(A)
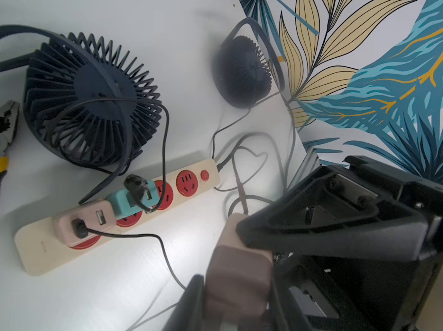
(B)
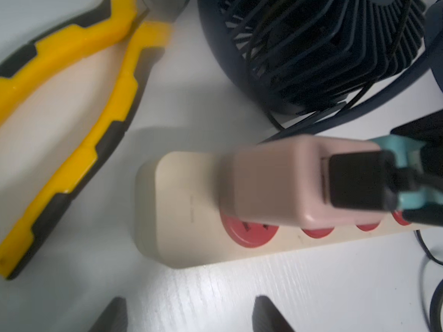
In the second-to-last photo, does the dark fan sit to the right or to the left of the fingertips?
left
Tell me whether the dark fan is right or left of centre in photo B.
right
